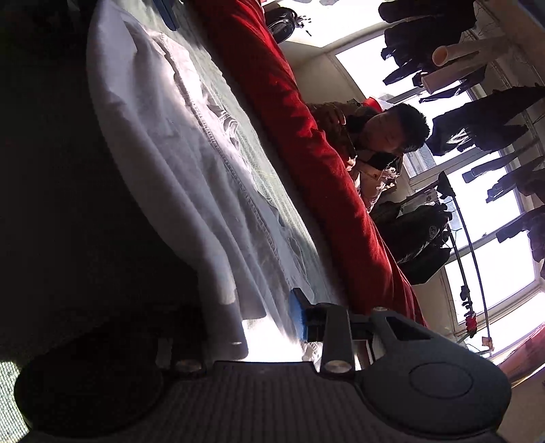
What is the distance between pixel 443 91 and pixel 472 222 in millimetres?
1176

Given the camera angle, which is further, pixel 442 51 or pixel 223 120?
pixel 442 51

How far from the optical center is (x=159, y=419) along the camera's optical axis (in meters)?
0.04

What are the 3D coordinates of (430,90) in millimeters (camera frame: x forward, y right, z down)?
(1269, 1155, -998)

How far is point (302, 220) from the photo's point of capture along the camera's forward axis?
458mm

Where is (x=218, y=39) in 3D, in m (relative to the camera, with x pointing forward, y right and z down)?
(0.543, -0.128, -0.541)

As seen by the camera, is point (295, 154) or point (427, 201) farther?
point (427, 201)

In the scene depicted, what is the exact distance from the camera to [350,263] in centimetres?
51.4

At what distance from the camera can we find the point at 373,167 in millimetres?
796

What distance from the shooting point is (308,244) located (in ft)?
1.36

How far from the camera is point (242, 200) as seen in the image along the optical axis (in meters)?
0.25

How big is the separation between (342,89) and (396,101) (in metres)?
0.53

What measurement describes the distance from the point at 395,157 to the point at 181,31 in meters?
0.80

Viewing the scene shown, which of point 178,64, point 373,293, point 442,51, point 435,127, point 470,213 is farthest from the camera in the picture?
point 470,213

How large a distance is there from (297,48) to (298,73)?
30.0 cm

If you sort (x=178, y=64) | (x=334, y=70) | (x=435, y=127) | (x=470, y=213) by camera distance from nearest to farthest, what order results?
(x=178, y=64)
(x=435, y=127)
(x=470, y=213)
(x=334, y=70)

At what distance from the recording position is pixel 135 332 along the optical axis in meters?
0.07

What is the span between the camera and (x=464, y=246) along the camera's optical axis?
70.19 inches

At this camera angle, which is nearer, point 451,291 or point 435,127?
point 435,127

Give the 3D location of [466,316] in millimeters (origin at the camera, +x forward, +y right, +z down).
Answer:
(1646, 1800, 728)

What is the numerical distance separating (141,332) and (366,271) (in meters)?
0.51

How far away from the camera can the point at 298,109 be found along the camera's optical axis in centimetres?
53.5

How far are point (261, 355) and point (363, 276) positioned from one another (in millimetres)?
397
